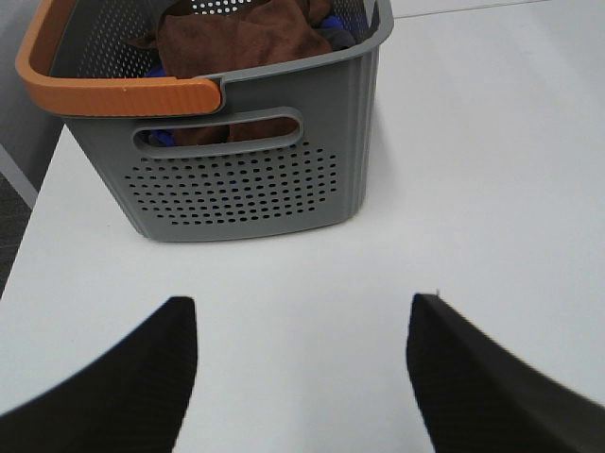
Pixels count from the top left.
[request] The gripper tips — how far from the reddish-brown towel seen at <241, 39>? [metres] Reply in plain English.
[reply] Something like 0.347 metres.
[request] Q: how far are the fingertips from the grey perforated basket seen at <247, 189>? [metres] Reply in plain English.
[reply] About 0.272 metres from the grey perforated basket seen at <247, 189>.
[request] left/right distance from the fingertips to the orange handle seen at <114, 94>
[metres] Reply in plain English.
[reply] It comes to 0.114 metres to the left.
